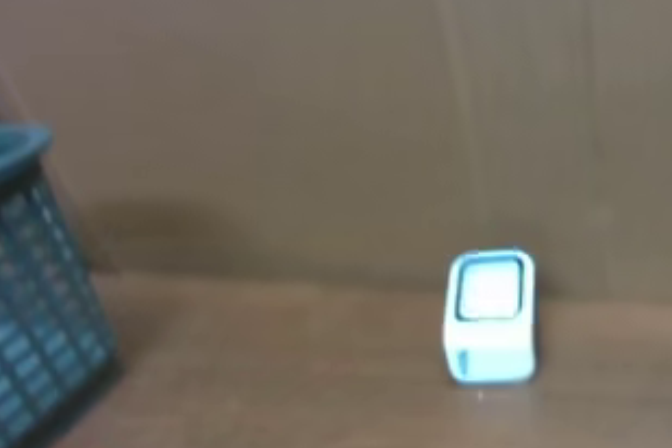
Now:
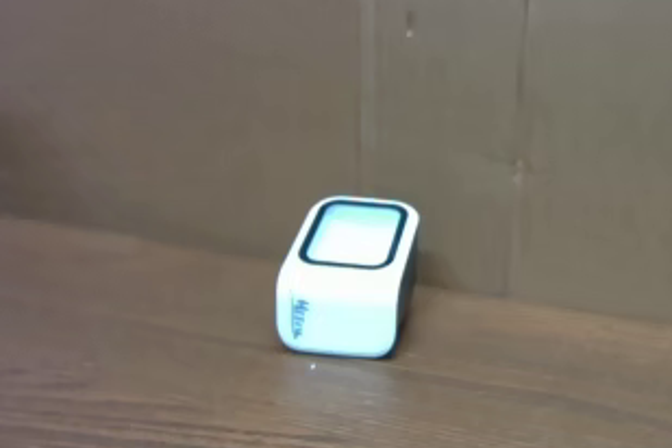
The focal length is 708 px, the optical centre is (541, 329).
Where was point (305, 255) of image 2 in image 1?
[459, 314]
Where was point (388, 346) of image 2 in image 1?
[530, 374]
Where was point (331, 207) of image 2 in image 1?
[467, 266]
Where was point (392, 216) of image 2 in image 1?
[513, 268]
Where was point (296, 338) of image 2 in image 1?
[464, 375]
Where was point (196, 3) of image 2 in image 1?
[328, 112]
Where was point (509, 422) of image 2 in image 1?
[627, 425]
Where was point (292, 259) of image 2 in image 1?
[450, 319]
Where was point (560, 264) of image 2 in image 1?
[645, 270]
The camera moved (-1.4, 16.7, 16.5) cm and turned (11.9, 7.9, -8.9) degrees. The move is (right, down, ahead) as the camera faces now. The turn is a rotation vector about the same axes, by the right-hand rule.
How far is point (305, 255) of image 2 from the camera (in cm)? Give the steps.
In image 1: (459, 314)
Lens distortion: small
With the camera's turn undone = (459, 314) rotated by (-11.9, -7.9, 8.9) degrees = (348, 443)
Parallax in y = 443 - 255 = 188 px
Pixels from centre = 443 - 329 = 114 px
Depth = (focal length · move down - pixels from centre · move ahead) / parallax = (708 · 16.7 - 114 · 16.5) / 188 = (11823.6 - 1881) / 188 = 9942.6 / 188 = 52.9 cm
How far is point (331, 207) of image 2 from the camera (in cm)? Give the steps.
In image 1: (467, 266)
Lens distortion: small
With the camera's turn undone = (467, 266) rotated by (-11.9, -7.9, 8.9) degrees = (366, 395)
Parallax in y = 395 - 207 = 188 px
Pixels from centre = 395 - 329 = 66 px
Depth = (focal length · move down - pixels from centre · move ahead) / parallax = (708 · 16.7 - 66 · 16.5) / 188 = (11823.6 - 1089) / 188 = 10734.6 / 188 = 57.1 cm
